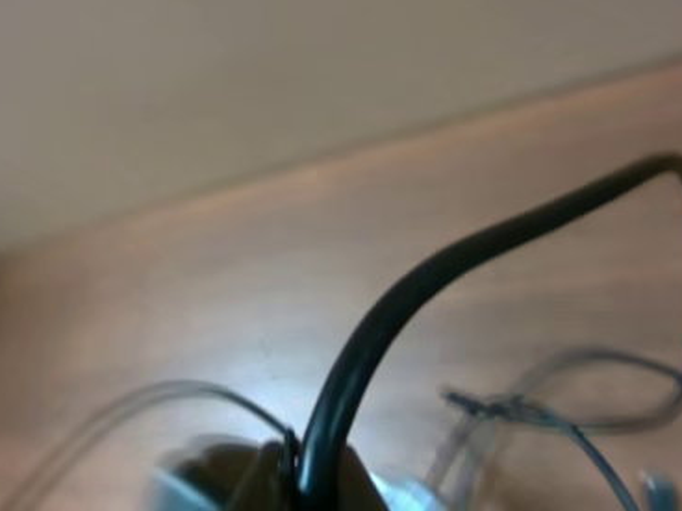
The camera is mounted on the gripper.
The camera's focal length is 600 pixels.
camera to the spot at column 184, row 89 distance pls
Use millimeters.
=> Looks like 547 millimeters.
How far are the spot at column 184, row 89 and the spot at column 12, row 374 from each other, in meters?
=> Somewhere around 0.463 meters.
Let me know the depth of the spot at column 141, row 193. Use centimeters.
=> The camera is 71.7 centimeters from the spot at column 141, row 193.
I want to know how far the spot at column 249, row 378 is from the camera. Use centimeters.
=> It's 57.4 centimeters away.
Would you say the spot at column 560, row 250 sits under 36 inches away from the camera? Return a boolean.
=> true
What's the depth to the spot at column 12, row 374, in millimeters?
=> I'd say 751 millimeters.
